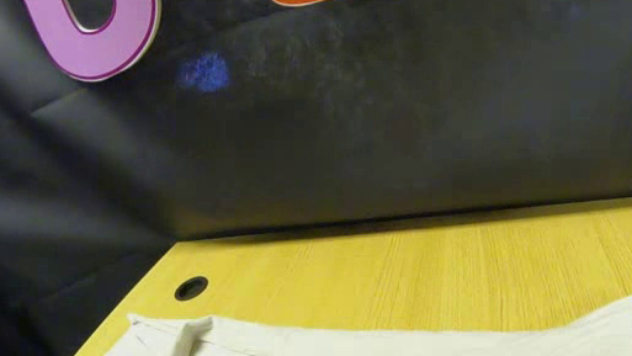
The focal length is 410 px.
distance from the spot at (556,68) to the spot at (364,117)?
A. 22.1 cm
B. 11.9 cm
A
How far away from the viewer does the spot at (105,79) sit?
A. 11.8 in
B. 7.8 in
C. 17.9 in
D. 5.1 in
C
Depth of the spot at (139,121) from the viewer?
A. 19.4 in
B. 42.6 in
A
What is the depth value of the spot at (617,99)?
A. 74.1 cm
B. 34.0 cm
B
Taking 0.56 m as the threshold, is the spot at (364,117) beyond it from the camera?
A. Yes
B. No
B
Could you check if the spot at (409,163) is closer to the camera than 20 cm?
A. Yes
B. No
B
